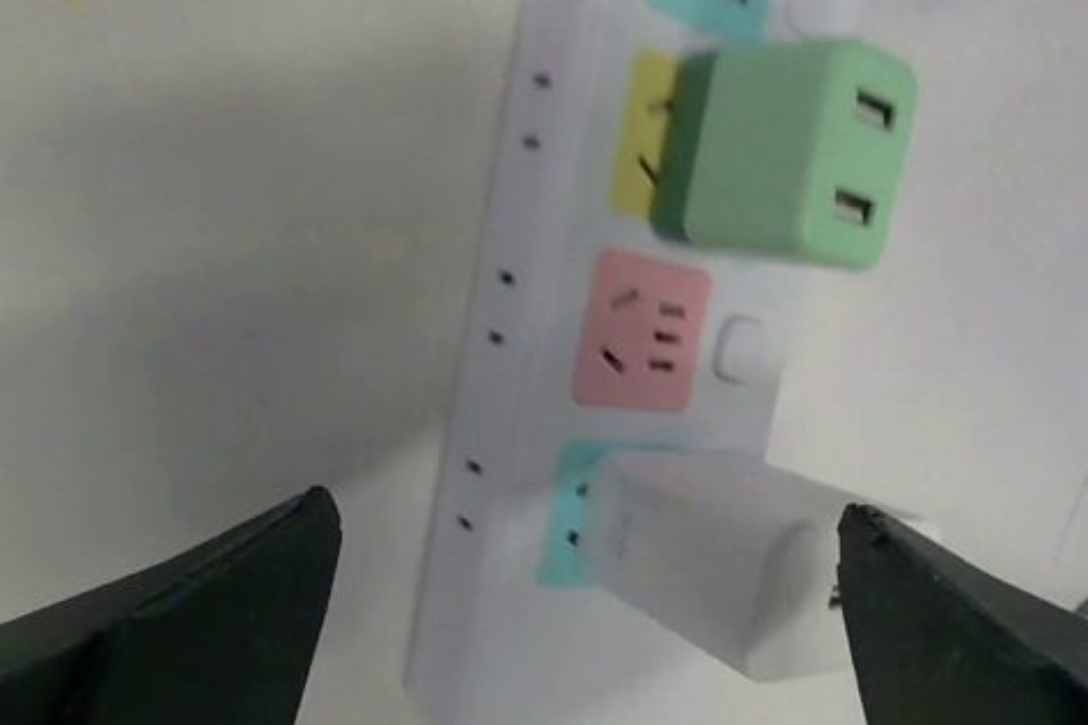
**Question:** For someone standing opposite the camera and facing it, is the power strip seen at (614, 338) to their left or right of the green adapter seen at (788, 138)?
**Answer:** Right

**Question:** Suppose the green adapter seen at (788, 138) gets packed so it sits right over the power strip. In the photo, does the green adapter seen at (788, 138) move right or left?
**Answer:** Left

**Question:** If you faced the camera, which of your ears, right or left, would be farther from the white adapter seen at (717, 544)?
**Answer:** Right

